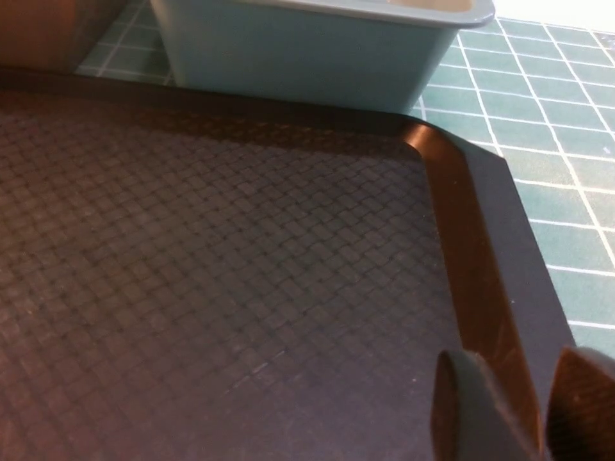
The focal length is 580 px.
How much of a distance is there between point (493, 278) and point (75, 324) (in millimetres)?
193

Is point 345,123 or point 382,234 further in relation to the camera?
point 345,123

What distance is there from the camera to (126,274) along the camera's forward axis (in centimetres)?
28.4

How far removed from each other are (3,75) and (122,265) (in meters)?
0.191

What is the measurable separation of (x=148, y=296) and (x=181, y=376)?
0.159 ft

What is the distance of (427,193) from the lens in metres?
0.363

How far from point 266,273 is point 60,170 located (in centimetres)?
13.9

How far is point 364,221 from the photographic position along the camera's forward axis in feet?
1.102

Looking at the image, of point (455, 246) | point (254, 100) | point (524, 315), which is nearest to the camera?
point (524, 315)

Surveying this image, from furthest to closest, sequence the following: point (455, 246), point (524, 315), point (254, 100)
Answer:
point (254, 100) → point (455, 246) → point (524, 315)

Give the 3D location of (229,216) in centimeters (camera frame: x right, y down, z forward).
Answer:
(-4.4, -0.8, 32.5)

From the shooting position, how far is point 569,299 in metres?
0.309

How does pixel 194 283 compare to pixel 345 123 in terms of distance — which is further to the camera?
pixel 345 123

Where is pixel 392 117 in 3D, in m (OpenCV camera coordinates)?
(0.059, -0.078, 0.405)

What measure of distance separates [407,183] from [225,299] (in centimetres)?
15.0

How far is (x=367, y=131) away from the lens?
40.5cm

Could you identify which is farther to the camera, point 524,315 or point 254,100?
point 254,100

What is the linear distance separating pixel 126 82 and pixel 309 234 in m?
0.175

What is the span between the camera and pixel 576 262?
331mm

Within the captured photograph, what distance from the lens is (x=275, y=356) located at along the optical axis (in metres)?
0.258

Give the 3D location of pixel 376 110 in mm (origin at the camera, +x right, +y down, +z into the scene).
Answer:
(48, -84, 408)

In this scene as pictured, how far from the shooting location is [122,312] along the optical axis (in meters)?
0.266

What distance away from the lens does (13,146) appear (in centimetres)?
34.7
